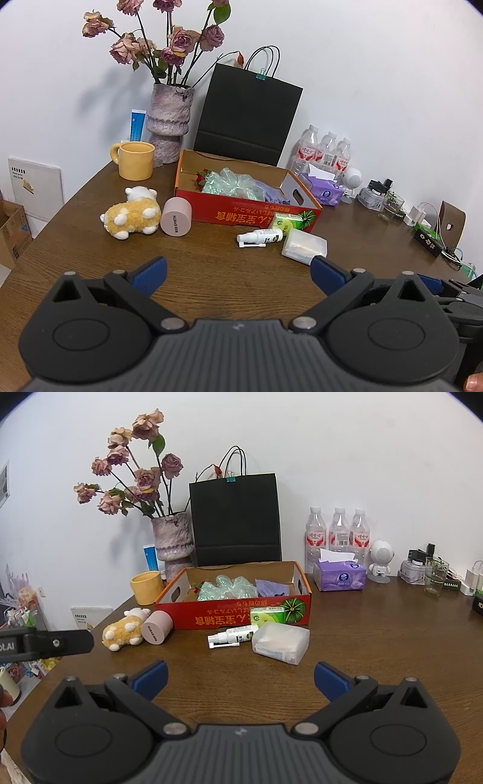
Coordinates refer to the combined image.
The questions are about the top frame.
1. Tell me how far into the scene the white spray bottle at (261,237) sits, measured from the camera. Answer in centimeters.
Maybe 42.8 centimeters.
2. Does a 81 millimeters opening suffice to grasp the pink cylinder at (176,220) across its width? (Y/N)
Y
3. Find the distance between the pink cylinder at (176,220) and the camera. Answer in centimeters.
The pink cylinder at (176,220) sits about 37.8 centimeters away.
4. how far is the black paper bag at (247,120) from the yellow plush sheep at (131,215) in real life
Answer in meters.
I get 0.410 meters.
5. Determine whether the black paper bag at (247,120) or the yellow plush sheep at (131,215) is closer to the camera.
The closer one is the yellow plush sheep.
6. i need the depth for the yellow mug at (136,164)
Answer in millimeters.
Its depth is about 504 millimeters.
